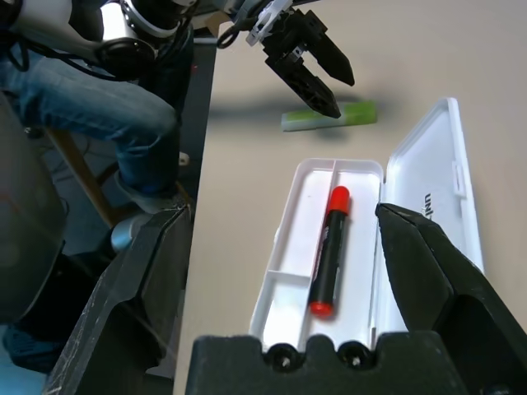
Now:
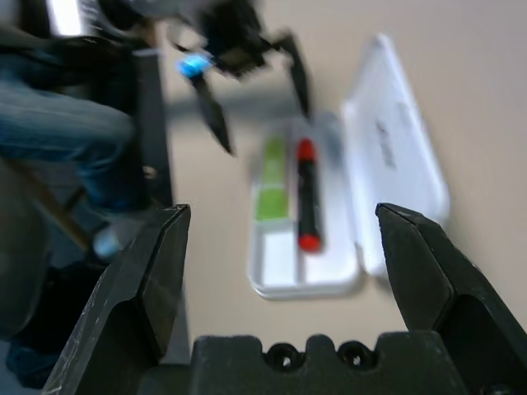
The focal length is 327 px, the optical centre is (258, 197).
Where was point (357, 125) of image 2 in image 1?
[402, 189]
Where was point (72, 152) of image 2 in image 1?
[114, 133]
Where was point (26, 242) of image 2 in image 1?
[42, 235]
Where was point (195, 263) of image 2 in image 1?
[200, 295]
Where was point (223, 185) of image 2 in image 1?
[247, 216]
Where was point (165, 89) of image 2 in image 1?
[214, 95]
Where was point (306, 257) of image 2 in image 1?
[315, 322]
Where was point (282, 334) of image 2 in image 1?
out of view
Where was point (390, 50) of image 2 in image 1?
[457, 122]
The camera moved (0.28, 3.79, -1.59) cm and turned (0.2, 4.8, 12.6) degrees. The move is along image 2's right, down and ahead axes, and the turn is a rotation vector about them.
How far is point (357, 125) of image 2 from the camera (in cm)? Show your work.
Same point in image 1: (402, 189)
Lens distortion: small
With the camera's turn undone = (402, 189) rotated by (-0.2, -4.8, -12.6) degrees = (366, 163)
Shift in y = 163 - 125 = 38 px
Pixels from centre = 163 - 197 = -34 px
Depth = (focal length * move down - pixels from centre * move ahead) / shift = (327 * 3.79 - (-34) * (-1.59)) / 38 = (1239.33 - 54.06) / 38 = 1185.27 / 38 = 31.2 cm
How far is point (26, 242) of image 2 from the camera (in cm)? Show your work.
Same point in image 1: (42, 235)
Lens distortion: small
With the camera's turn undone = (42, 235) rotated by (-0.2, -4.8, -12.6) degrees = (15, 291)
Shift in y = 291 - 242 = 49 px
Pixels from centre = 291 - 197 = 94 px
Depth = (focal length * move down - pixels from centre * move ahead) / shift = (327 * 3.79 - 94 * (-1.59)) / 49 = (1239.33 - (-149.46)) / 49 = 1388.79 / 49 = 28.3 cm
